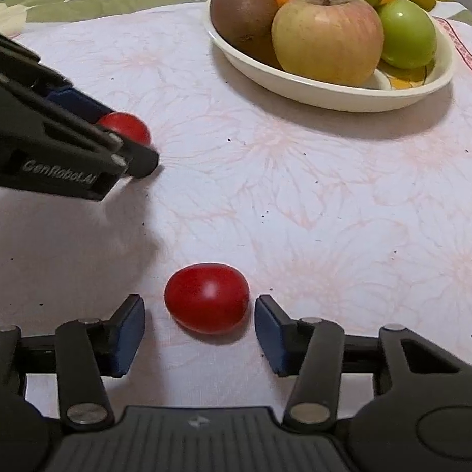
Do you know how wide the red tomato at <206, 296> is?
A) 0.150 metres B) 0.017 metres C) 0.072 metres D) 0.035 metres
D) 0.035 metres
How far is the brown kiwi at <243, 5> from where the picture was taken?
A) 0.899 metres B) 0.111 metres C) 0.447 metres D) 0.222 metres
D) 0.222 metres
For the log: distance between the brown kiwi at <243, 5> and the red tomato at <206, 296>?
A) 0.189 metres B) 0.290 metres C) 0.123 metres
A) 0.189 metres
